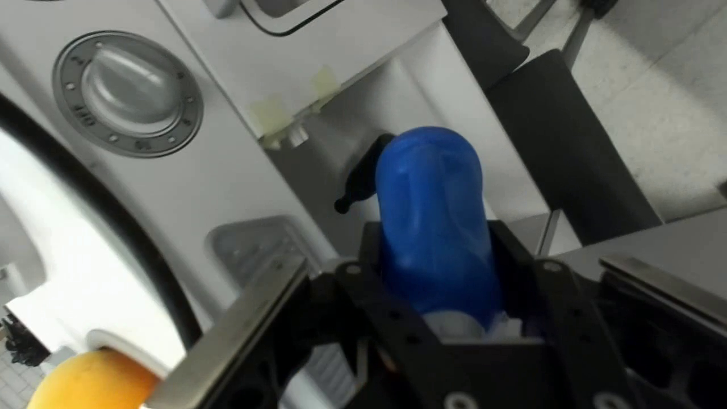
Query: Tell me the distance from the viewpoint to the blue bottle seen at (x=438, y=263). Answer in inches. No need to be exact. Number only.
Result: 5
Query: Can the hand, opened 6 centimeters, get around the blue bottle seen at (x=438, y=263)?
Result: yes
